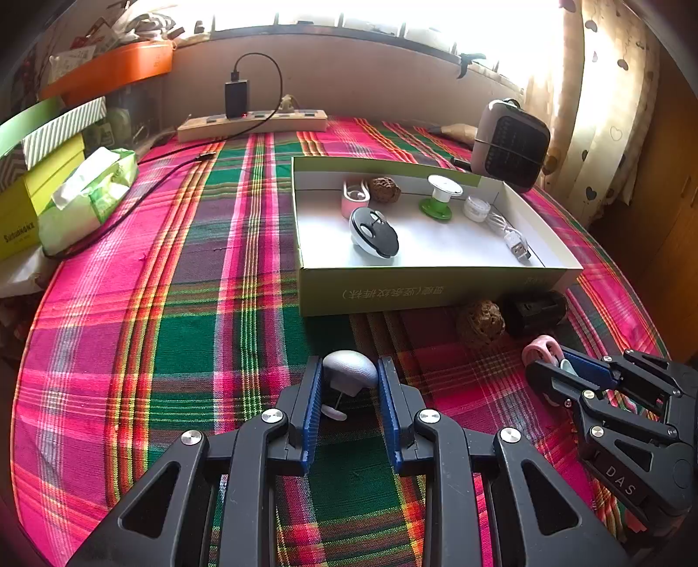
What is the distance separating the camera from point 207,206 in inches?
8.10

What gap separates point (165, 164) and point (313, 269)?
315mm

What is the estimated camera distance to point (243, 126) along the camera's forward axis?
0.341 m

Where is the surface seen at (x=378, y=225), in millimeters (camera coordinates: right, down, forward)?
(21, -49, 180)

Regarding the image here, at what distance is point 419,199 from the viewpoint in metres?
0.252

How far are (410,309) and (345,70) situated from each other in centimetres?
56.1

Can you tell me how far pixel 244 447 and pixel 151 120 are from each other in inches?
24.51

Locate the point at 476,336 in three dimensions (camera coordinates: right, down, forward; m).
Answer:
(0.070, 0.022, 0.134)

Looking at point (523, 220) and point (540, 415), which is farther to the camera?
point (523, 220)

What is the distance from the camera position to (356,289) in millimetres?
133

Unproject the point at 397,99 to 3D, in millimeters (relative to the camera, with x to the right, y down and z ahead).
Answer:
(112, -451, 487)

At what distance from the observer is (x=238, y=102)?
325mm

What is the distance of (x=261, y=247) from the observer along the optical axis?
7.01 inches

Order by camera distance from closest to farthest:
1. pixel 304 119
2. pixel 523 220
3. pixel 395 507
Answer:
pixel 395 507 < pixel 523 220 < pixel 304 119

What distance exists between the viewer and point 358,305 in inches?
5.68

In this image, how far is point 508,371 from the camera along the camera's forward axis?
14.0 cm

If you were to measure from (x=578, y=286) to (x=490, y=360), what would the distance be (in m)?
0.188

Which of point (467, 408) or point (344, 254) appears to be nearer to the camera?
point (467, 408)

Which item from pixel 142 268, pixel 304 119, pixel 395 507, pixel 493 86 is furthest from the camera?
pixel 493 86

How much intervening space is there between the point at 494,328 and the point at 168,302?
7.52 inches

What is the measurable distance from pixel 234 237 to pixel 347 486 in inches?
6.91

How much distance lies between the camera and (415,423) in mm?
76

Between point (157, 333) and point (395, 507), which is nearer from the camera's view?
point (395, 507)
